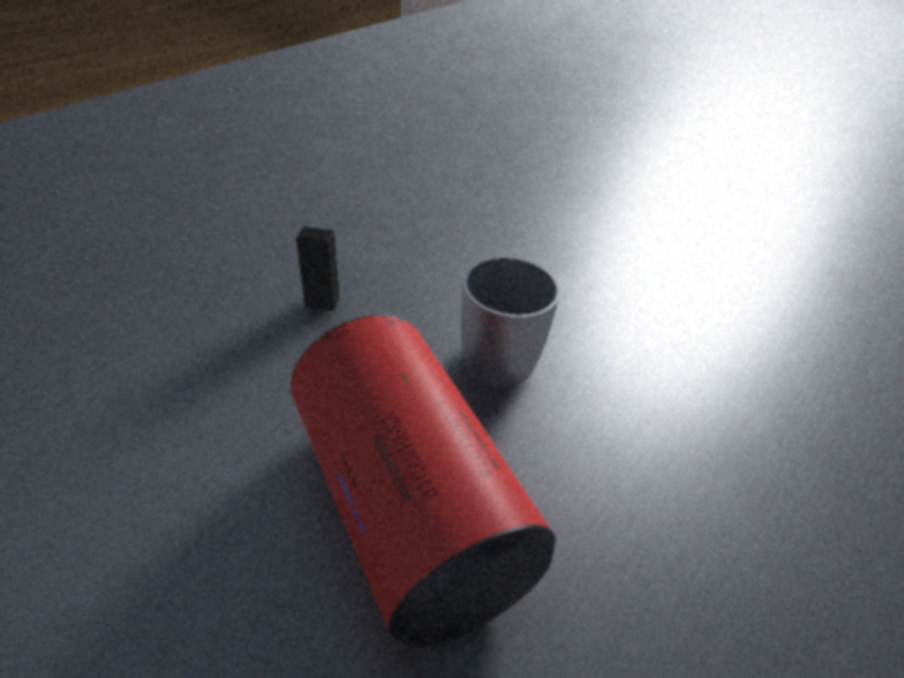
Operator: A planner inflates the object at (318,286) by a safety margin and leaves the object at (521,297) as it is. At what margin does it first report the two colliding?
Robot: 7.9 cm
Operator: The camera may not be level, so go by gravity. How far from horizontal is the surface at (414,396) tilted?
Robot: 7°
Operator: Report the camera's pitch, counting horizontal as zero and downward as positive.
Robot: 43°
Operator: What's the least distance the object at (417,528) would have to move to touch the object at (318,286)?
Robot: 7.7 cm
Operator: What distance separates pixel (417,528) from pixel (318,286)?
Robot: 19.1 cm
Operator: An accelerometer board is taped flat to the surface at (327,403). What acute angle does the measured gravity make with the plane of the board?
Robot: 41°
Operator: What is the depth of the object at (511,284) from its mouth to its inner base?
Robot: 5.2 cm
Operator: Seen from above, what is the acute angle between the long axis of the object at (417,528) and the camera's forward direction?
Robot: 31°
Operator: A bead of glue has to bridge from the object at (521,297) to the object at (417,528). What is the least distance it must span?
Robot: 2.8 cm
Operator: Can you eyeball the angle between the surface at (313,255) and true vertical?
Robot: 0°
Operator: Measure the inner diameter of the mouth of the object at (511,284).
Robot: 4.6 cm
